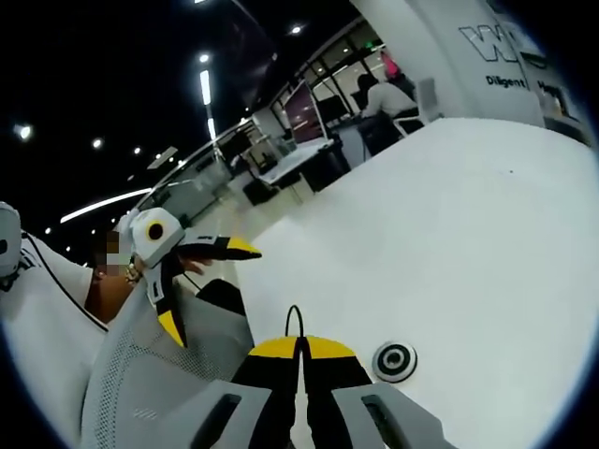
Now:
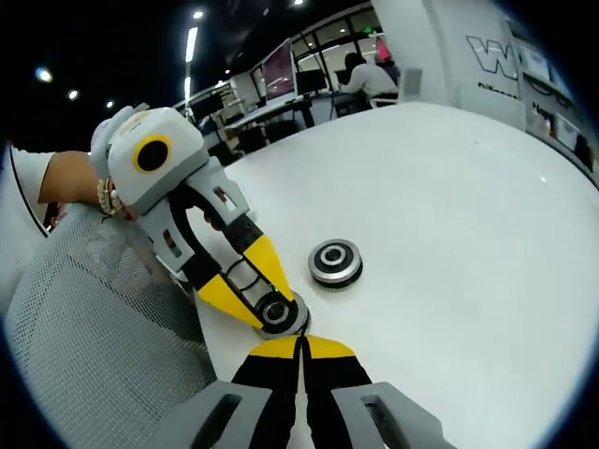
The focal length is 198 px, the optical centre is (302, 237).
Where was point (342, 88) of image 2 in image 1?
[362, 113]
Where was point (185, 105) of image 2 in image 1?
[213, 145]
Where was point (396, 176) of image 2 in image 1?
[444, 243]
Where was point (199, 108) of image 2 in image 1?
[228, 148]
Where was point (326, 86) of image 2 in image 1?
[346, 111]
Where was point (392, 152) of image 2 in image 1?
[436, 207]
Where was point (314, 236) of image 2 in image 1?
[373, 327]
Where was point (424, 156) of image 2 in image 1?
[467, 207]
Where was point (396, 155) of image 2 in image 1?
[441, 211]
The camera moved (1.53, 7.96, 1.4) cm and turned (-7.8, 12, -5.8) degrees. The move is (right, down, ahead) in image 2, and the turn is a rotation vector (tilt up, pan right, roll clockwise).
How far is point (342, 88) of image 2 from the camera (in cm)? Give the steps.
Same point in image 1: (362, 113)
Lens distortion: too large to triangulate
Depth by eye: about 157.6 cm
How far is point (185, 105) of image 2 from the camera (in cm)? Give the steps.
Same point in image 1: (213, 145)
Lens distortion: too large to triangulate
Depth by eye: about 352.2 cm
